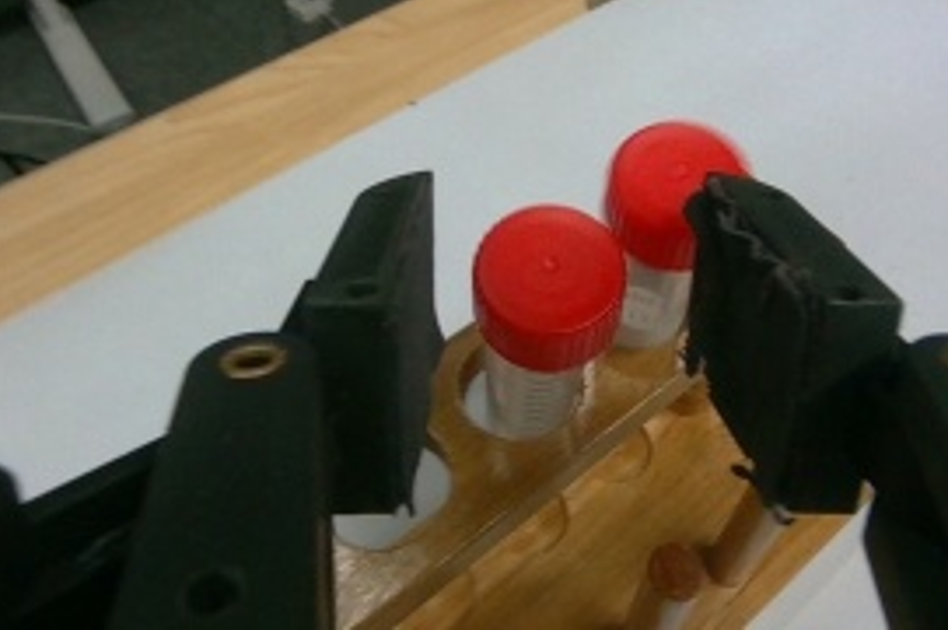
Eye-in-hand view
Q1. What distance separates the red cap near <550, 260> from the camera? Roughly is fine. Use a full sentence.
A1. The red cap near <550, 260> is at a depth of 10cm.

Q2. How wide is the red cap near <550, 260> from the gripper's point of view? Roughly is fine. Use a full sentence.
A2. The red cap near <550, 260> is roughly 2cm across.

